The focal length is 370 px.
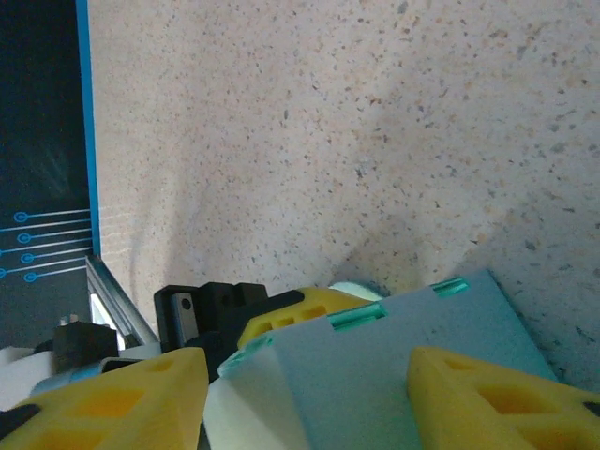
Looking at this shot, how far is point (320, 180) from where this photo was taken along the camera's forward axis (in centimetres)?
20.5

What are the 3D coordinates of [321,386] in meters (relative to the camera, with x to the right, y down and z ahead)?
(0.005, 0.039, 0.089)

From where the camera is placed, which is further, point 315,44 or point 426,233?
point 315,44

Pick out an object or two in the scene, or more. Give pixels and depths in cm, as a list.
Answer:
- raised panel (375, 366): 9.9 cm

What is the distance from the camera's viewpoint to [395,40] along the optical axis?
6.28 inches

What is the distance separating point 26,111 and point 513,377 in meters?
0.654

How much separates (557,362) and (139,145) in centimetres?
39.7

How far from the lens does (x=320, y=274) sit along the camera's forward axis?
0.217m

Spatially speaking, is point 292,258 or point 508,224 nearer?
point 508,224

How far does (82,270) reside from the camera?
0.660 metres

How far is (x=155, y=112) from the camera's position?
0.351 m

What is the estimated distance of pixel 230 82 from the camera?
0.831ft

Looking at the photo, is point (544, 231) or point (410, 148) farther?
point (410, 148)

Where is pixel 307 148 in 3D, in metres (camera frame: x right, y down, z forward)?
(0.004, -0.045, 0.208)

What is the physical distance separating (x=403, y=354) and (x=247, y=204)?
17.9 cm

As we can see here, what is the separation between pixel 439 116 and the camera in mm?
151

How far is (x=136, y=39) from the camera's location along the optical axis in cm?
35.7

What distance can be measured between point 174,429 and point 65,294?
2.334 ft
